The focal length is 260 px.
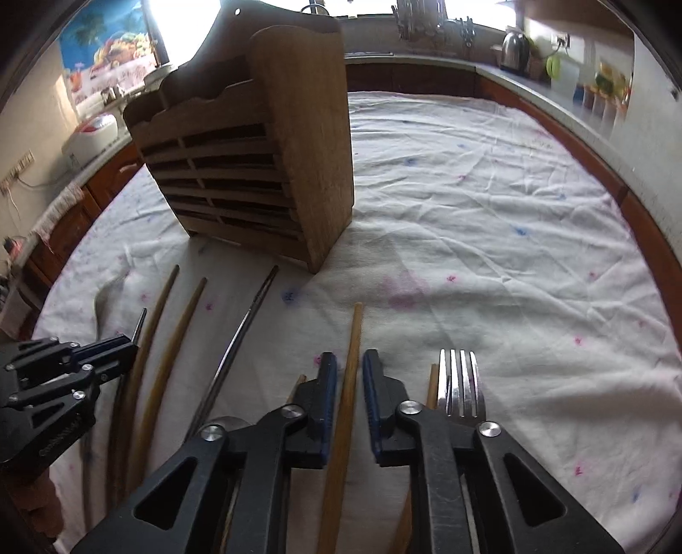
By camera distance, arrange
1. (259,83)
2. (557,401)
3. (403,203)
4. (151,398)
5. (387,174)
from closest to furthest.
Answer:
(259,83) → (557,401) → (151,398) → (403,203) → (387,174)

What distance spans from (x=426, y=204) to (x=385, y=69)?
1.046 meters

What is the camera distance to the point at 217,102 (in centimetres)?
8.4

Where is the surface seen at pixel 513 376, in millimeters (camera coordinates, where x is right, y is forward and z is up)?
(86, 111, -43)

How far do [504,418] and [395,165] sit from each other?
0.229m

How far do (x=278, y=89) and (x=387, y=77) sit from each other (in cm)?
112.3

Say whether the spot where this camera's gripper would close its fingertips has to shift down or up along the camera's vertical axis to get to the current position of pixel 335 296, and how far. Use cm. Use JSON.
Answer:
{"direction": "up", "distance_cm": 3.4}

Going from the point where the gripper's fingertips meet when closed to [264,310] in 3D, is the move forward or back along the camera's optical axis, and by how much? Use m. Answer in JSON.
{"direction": "forward", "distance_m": 0.022}

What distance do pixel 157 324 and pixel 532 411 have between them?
0.786 ft

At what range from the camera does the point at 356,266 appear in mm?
164

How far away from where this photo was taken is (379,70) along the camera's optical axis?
79.3cm

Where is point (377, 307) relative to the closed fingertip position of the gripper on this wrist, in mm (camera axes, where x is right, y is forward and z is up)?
(16, 16, 28)

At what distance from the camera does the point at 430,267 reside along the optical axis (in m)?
0.156

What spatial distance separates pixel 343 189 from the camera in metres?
0.160

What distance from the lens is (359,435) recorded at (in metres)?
0.107

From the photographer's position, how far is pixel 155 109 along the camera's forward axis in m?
0.121

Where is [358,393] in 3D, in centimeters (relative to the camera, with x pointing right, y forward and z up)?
(0.6, 11.9, -4.9)

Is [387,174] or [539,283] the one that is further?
[387,174]

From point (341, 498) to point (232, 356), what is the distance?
95 mm

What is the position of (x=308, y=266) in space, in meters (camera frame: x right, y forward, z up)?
(-0.023, 0.162, 0.016)

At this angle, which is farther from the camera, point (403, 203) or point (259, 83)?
point (403, 203)

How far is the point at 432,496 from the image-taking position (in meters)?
0.042

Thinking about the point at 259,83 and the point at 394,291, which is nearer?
the point at 259,83

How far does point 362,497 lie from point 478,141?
14.43 inches

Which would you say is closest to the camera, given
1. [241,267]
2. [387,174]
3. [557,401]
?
[557,401]

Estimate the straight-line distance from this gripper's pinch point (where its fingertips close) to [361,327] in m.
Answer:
0.022

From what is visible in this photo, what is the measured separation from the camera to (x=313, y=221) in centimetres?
14.1
